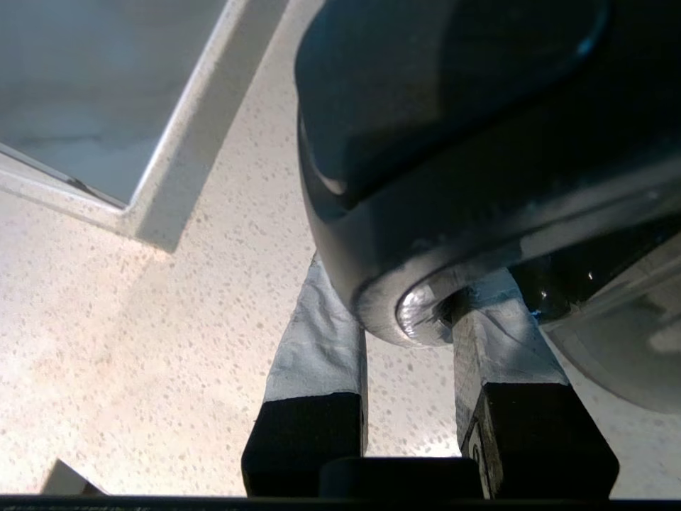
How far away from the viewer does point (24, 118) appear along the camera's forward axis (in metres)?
0.317

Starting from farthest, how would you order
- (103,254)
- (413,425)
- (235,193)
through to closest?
(103,254) > (235,193) > (413,425)

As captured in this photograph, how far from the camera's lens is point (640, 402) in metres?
0.219

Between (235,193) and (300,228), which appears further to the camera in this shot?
(235,193)

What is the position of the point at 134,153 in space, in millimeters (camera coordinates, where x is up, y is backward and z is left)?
(76, -353, 154)

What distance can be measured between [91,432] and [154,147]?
8.68 inches

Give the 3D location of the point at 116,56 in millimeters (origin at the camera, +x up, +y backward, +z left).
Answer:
(153, -362, 172)

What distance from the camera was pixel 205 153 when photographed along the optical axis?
37.0cm

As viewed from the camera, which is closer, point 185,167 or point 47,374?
point 185,167

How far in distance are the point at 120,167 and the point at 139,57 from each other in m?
0.097

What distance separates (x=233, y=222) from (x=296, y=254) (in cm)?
6.3

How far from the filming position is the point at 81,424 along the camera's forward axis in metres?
0.360

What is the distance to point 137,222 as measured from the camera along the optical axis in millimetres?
339

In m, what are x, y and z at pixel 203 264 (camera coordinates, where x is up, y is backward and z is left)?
(-0.007, -0.356, 0.104)

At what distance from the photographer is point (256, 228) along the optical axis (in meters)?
0.346

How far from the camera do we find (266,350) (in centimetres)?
31.4

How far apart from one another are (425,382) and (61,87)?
31.9 cm

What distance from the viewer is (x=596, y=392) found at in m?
0.225

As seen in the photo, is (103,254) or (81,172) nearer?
(81,172)

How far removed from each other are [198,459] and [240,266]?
0.440 feet

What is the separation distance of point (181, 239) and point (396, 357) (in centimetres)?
20.0

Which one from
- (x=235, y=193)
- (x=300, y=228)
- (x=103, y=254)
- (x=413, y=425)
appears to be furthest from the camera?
(x=103, y=254)

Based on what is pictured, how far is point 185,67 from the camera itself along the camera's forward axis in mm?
412
